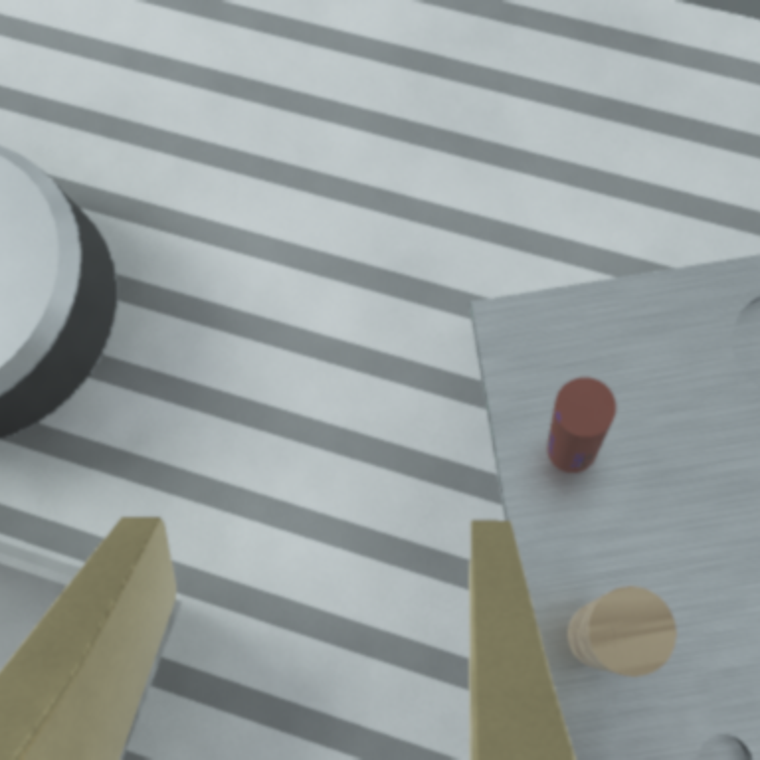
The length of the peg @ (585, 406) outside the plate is 1.8 inches.
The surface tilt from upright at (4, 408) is 0°.
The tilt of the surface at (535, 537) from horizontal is 0°.
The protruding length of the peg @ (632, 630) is 2.6 inches.
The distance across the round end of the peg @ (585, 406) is 0.5 inches.
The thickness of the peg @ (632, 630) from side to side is 0.7 inches.
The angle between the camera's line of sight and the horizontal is 73°.
